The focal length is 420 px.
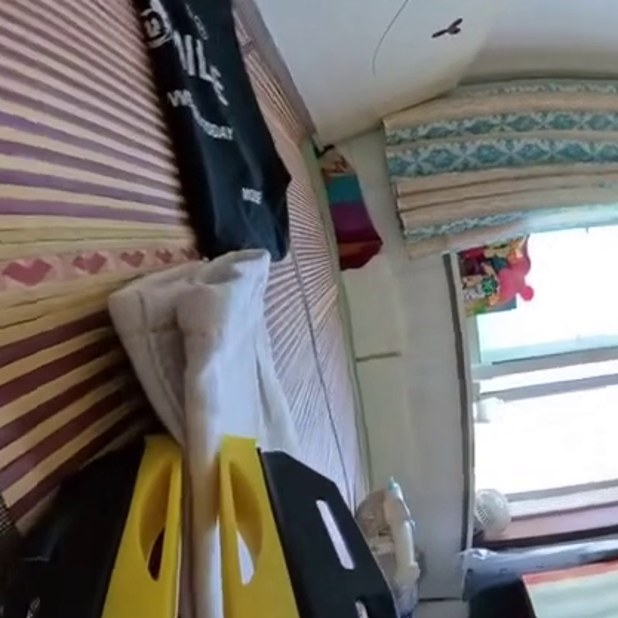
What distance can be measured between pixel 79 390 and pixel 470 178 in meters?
2.330

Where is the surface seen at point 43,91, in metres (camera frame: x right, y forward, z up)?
(-0.127, 0.185, 0.128)

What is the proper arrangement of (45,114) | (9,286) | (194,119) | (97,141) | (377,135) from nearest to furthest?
(9,286)
(45,114)
(97,141)
(194,119)
(377,135)

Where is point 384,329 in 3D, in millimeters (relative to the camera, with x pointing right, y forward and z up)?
(432, 2439, -106)

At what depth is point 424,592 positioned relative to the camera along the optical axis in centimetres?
266.2

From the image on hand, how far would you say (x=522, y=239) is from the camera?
8.282ft

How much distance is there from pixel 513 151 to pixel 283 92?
143.6cm

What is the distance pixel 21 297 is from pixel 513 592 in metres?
2.978

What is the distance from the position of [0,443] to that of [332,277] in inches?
66.88

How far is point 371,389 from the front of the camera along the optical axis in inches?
97.10

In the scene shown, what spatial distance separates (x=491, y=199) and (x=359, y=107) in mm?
807

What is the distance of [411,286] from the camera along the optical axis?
2413 mm

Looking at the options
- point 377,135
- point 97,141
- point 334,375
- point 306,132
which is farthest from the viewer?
point 377,135

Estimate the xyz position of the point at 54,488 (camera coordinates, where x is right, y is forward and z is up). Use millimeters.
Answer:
(-103, 137, -70)

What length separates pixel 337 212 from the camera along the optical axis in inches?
92.75

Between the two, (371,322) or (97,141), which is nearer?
(97,141)

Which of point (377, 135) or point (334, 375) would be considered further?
point (377, 135)

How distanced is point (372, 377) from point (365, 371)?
2.21 inches

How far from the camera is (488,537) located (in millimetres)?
2593

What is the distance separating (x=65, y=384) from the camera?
160mm

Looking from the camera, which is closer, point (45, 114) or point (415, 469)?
point (45, 114)

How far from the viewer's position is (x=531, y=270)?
2.621m

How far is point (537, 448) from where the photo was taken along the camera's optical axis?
2879 millimetres
